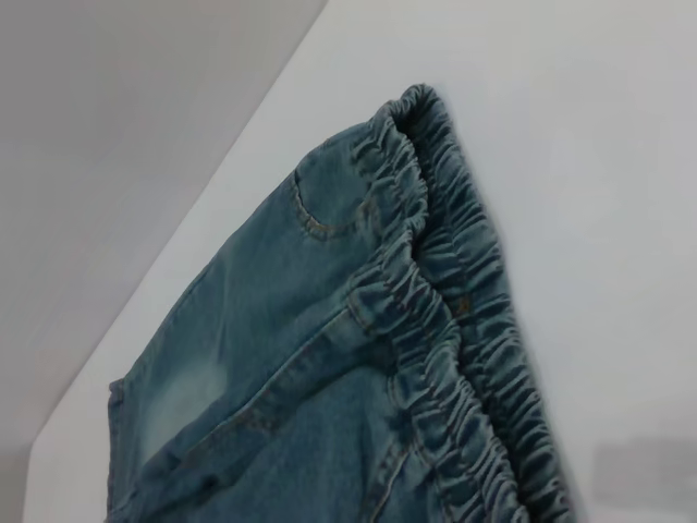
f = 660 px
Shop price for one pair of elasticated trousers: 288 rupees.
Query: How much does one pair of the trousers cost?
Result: 288 rupees
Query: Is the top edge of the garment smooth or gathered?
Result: The top edge is gathered into many small ruffles.
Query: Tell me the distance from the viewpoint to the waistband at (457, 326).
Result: 283 mm
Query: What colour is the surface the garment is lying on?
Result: White or very pale grey
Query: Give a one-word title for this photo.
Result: Denim
